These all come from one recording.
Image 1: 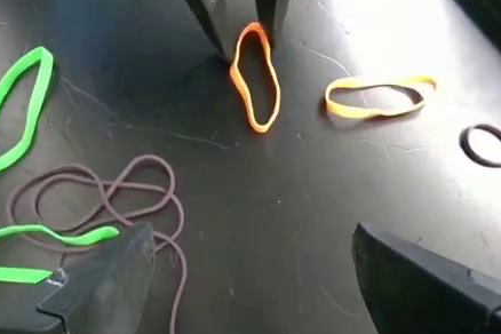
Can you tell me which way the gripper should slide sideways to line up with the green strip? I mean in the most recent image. Left.
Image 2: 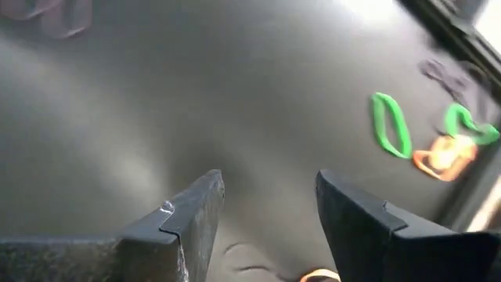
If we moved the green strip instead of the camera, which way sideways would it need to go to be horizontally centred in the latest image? Left.
